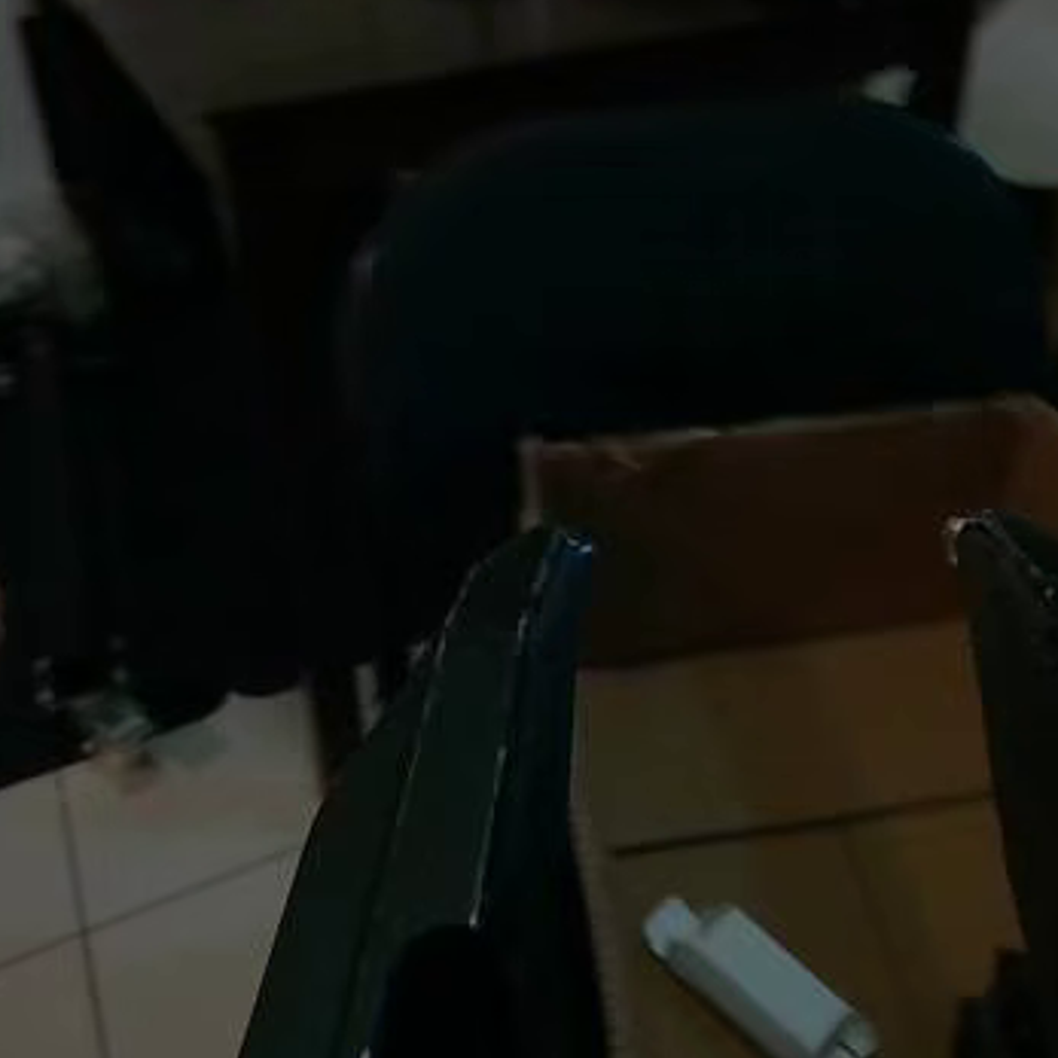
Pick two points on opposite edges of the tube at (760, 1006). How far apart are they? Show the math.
Actual size ≈ 4.0 cm
Edge pixels: (739, 1031), (800, 963)
Apparent size = √((800 − 739)² + (1031 − 963)²) = 91 px
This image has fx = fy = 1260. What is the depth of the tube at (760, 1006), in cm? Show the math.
Distance from the camera = focal length × actual size / apparent size = 1260 × 4.0 / 91 = 55.4 cm
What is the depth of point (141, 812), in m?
1.162
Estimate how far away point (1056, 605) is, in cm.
8.5
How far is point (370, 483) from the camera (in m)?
0.649
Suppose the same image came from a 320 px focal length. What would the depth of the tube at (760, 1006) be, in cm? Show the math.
Distance from the camera = focal length × actual size / apparent size = 320 × 4.0 / 91 = 14.1 cm
